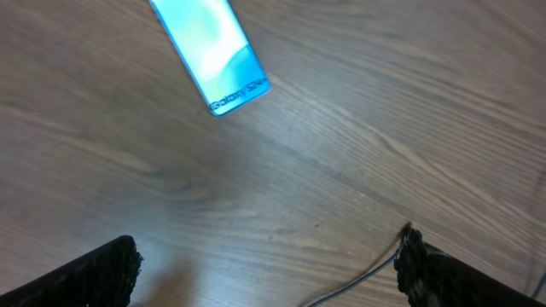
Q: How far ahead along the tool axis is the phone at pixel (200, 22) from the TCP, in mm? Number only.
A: 264
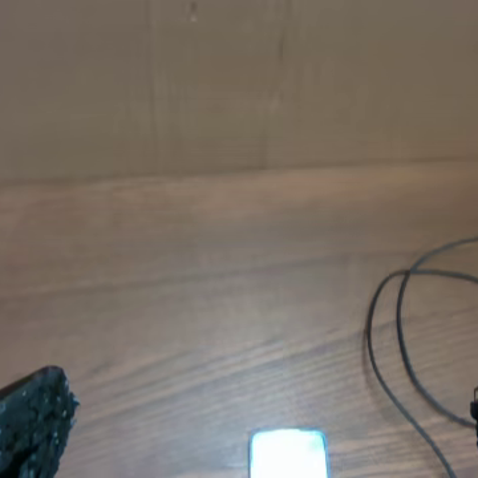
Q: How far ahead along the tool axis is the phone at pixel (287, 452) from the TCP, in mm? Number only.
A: 216
